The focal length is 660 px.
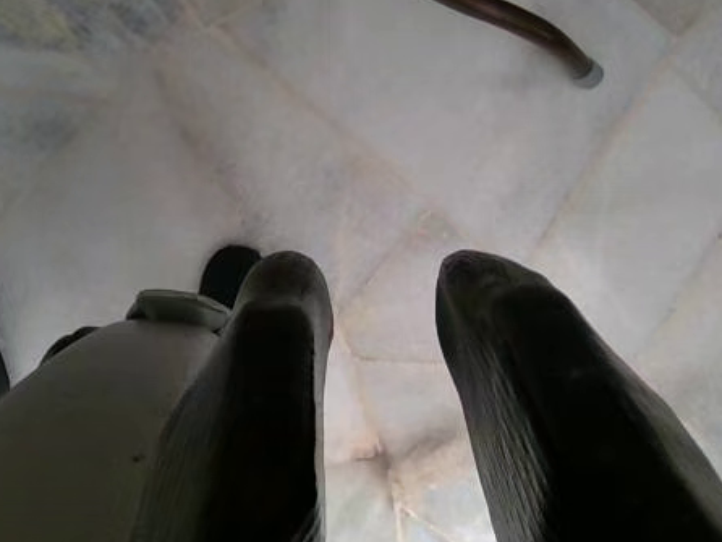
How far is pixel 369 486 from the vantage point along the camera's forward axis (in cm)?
67.3

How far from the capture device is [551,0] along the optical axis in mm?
663

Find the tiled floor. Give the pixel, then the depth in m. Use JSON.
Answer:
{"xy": [703, 91], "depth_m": 0.687}

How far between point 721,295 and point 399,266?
33.7cm

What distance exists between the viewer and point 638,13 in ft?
2.214

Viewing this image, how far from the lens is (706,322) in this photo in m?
0.702

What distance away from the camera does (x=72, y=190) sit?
0.621 metres

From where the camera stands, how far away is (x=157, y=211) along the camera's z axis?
0.631 meters

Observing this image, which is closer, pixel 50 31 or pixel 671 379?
pixel 50 31

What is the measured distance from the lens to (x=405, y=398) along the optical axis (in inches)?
26.42

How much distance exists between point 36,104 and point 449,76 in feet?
1.354

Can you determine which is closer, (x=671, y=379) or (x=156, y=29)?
(x=156, y=29)

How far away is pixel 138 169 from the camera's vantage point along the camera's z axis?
24.66 inches

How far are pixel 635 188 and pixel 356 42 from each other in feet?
1.056

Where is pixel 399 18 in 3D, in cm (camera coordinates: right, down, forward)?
(3.8, -25.5, 64.6)

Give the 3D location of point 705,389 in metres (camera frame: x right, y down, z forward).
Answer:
(0.354, 0.121, 0.706)

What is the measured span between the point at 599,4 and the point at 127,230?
0.532m

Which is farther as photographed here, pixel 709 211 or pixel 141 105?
pixel 709 211
